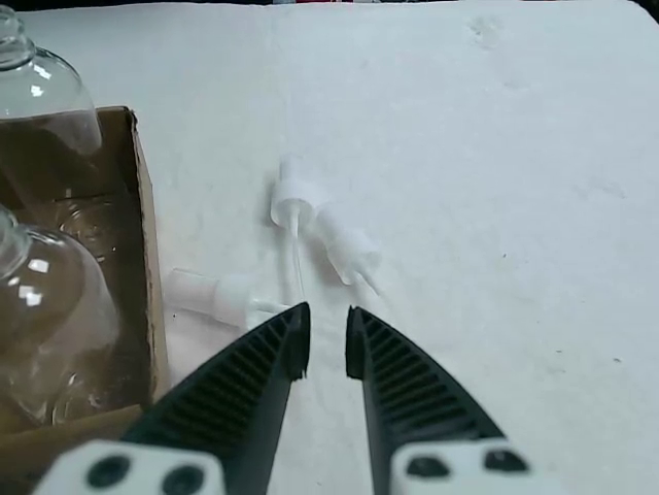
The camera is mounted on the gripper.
In this image, which is closer: the point at (x=425, y=56) or the point at (x=237, y=381)?
Answer:
The point at (x=237, y=381)
What's the distance to the point at (x=491, y=443) from the camera position? Round it.
Answer:
8 cm
Work out which of the point at (x=320, y=362) and the point at (x=561, y=169) is closer to the camera.
Answer:
The point at (x=320, y=362)
Out of the point at (x=204, y=93) and the point at (x=289, y=17), which one is the farther away?
Answer:
The point at (x=289, y=17)
